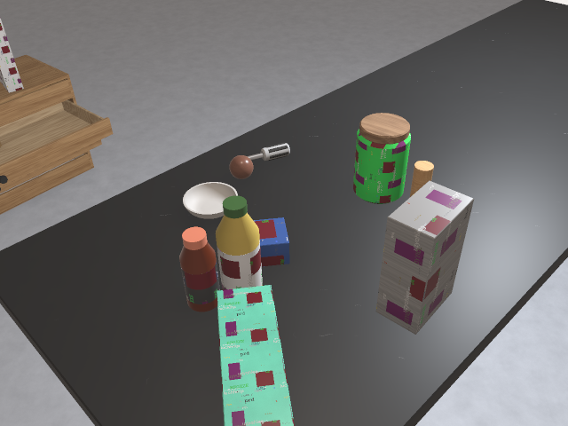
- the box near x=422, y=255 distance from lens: 635 mm
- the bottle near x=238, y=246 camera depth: 690 mm
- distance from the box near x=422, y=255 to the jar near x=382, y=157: 270 mm
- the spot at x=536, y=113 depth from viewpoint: 1173 mm
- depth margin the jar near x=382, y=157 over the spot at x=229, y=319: 225 mm
